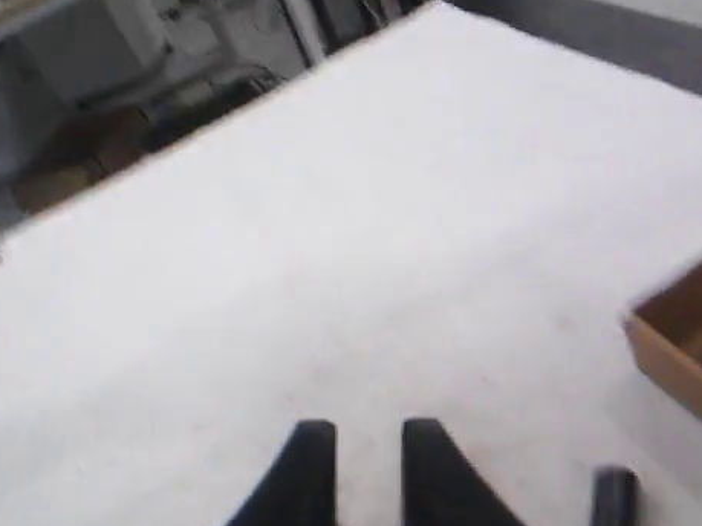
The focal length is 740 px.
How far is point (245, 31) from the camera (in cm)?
310.8
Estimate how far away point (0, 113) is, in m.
3.18
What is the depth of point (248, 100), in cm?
206.2
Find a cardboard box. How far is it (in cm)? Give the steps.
Location: (91, 147)
Opposite edges: (13, 192), (146, 119)
Apparent size = √((146 - 13)² + (192 - 119)²) = 152 px
Physical size ≈ 42.3 cm
Depth = focal length · physical size / apparent size = 740 · 42.3 / 152 = 205.9 cm
